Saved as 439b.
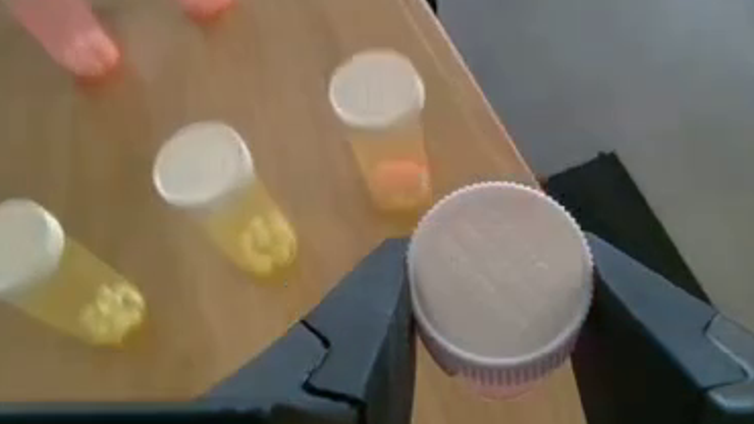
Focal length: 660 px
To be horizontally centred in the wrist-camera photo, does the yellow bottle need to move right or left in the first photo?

right

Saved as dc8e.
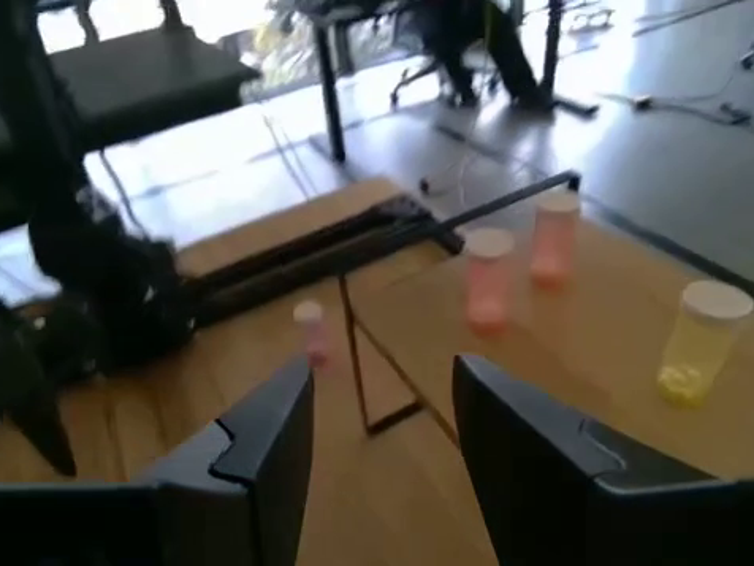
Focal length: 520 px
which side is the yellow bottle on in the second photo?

right

